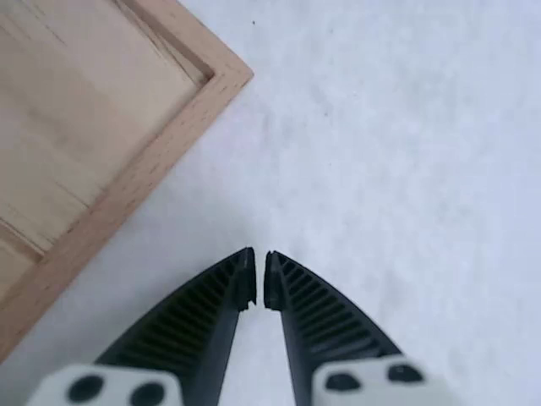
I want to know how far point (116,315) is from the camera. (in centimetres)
12 centimeters
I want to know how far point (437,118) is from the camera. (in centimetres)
14 centimeters
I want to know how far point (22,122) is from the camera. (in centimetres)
12 centimeters
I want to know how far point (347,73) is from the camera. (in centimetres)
14 centimeters
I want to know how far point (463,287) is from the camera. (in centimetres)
15 centimeters
